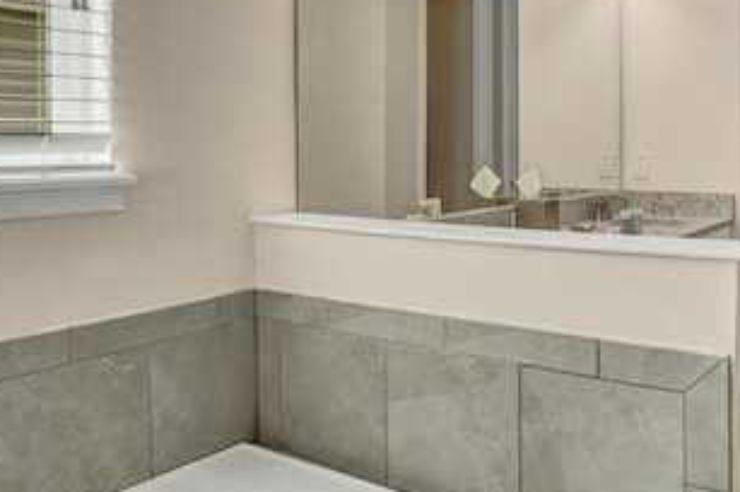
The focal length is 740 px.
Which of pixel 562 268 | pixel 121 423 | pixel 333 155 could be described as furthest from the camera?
pixel 333 155

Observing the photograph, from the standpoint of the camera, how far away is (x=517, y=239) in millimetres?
1444

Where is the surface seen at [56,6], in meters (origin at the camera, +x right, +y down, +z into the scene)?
(-0.58, -0.46, 1.51)

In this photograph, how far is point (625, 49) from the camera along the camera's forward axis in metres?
3.30

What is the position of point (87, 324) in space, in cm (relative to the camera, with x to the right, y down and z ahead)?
(-52, 14, 160)

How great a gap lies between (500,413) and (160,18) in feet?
3.52

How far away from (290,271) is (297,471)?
17.3 inches

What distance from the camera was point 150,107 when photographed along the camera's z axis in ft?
5.36

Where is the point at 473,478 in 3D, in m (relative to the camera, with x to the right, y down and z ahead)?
(0.22, 0.47, 1.53)

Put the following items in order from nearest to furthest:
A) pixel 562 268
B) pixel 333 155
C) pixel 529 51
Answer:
pixel 562 268 < pixel 333 155 < pixel 529 51

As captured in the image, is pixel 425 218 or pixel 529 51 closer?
pixel 425 218

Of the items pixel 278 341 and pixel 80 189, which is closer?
pixel 80 189

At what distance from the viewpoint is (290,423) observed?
1.87 meters

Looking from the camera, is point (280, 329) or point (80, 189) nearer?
point (80, 189)

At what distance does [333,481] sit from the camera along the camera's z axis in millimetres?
1673

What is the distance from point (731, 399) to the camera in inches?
46.9

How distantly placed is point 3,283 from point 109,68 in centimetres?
44

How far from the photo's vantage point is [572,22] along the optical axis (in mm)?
2942

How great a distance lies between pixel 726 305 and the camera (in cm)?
119

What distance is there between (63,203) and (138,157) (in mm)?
179

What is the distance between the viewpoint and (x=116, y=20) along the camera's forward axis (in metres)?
1.56

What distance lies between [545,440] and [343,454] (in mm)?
529

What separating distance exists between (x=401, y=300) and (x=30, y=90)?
808 millimetres
